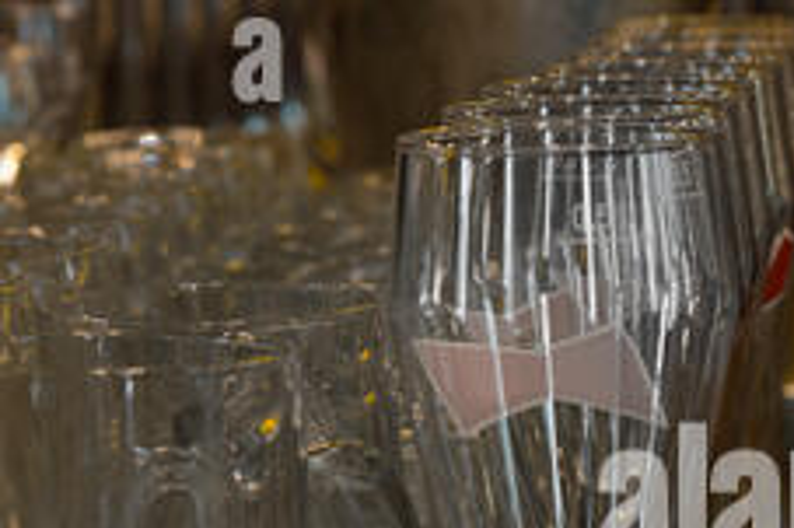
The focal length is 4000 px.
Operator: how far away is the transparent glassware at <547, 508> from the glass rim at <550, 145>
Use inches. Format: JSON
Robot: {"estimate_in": 3.3}
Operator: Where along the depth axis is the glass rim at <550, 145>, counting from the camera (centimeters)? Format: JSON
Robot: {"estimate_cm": 91.0}
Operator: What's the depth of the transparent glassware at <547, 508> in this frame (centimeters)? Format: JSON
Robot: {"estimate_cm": 91.9}
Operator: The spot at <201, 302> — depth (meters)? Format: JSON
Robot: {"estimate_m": 1.020}
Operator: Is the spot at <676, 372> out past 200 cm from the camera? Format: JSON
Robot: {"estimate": false}
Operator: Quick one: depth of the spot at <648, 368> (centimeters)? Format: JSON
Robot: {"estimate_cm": 91.1}
